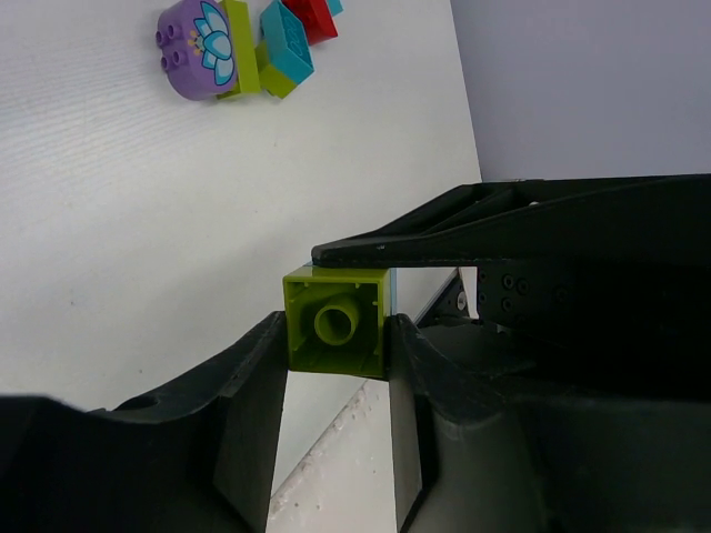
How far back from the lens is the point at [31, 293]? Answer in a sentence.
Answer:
The depth is 25.3 cm.
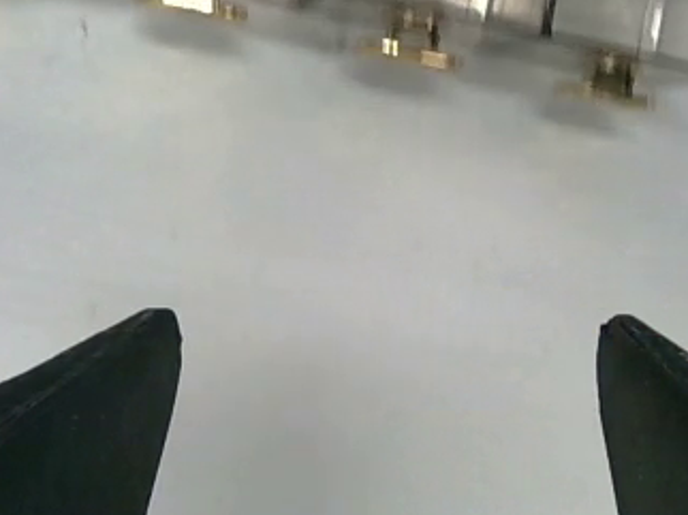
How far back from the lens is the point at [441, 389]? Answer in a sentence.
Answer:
The depth is 35.8 cm.
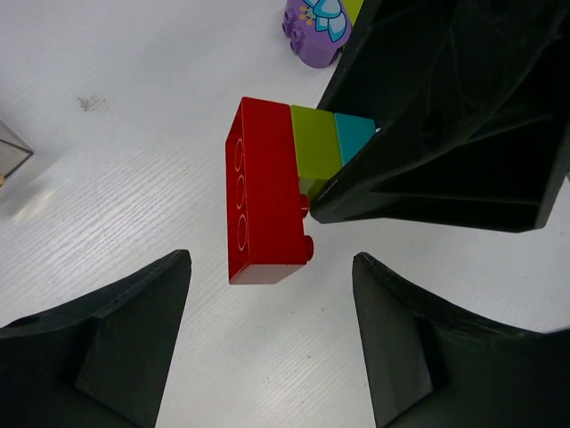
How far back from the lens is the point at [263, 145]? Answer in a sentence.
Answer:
The depth is 12.3 cm.
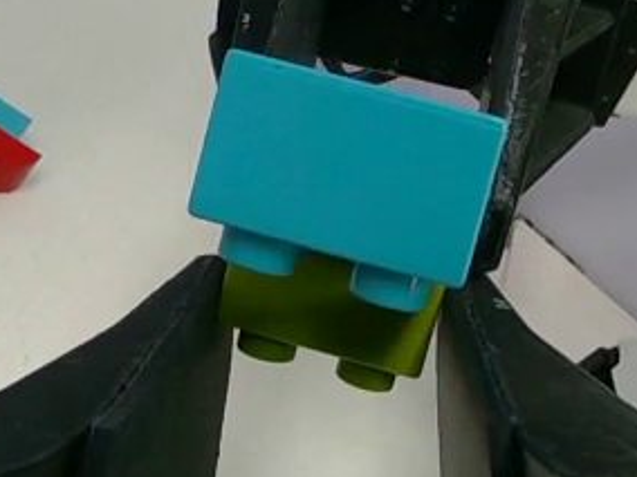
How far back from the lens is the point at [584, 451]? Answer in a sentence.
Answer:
The depth is 7.1 cm.
